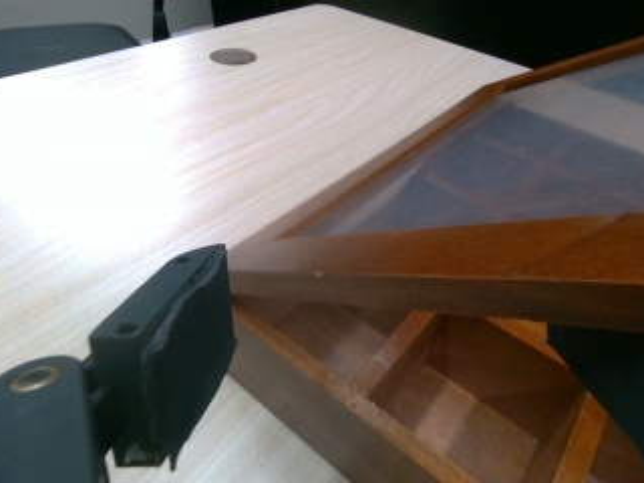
**the camera and the rail at pixel (528, 268) more than 15 centimetres apart?
A. Yes B. No**
B

**the camera and the spot at (361, 411) more than 6.6 centimetres apart?
A. No B. Yes**
B

**the camera and the spot at (63, 123) more than 50 centimetres apart?
A. Yes B. No**
B

**the camera and the spot at (89, 272) more than 10 centimetres apart?
A. Yes B. No**
A

